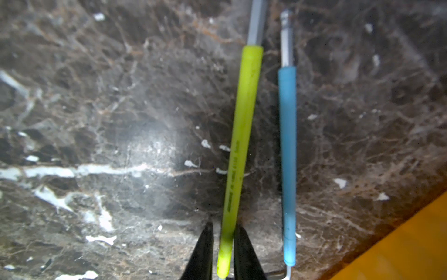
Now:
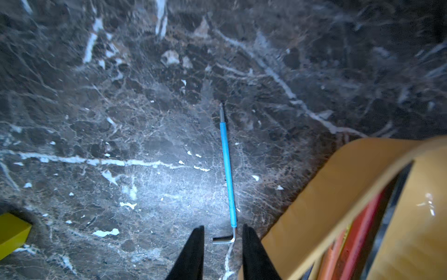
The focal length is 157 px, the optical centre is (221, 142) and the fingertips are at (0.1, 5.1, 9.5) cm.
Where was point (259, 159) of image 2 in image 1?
[355, 148]
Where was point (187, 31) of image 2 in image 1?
out of view
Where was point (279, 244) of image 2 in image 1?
out of view
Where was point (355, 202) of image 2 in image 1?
out of view
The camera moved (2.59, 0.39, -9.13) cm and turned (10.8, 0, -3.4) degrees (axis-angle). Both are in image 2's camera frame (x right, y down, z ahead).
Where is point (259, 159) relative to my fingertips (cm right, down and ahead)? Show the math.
Match in image 1: (355, 148)
Lens distortion: small
With the camera's turn undone = (355, 148) rotated by (-10.8, 0, 3.4) degrees = (358, 187)
Disparity in x = 358 - 259 = 99 px
Pixels from centre = 358 - 221 = 137 px
Depth = (focal length * move right - pixels from centre * move ahead) / disparity = (157 * 2.59 - 137 * (-9.13)) / 99 = (406.63 - (-1250.81)) / 99 = 1657.44 / 99 = 16.7 cm
Right of the camera = (x - centre x) * depth / focal length = (259 - 221) * 16.7 / 157 = 4.0 cm
Down from the camera = (y - centre y) * depth / focal length = (159 - 142) * 16.7 / 157 = 1.8 cm
Offset = (right, down, depth) - fingertips = (4.0, 1.8, 16.7) - (0.1, 5.1, 9.5) = (3.9, -3.3, 7.2) cm
Between the fingers? no
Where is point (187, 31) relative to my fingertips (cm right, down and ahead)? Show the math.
Match in image 1: out of view, so can't triangulate
Depth ~ 14.5 cm
Right of the camera ~ -3.1 cm
Down from the camera ~ -9.5 cm
Offset = (right, down, depth) - fingertips = (-3.1, -9.5, 14.5) - (0.1, 5.1, 9.5) = (-3.2, -14.6, 5.0) cm
Between the fingers? no
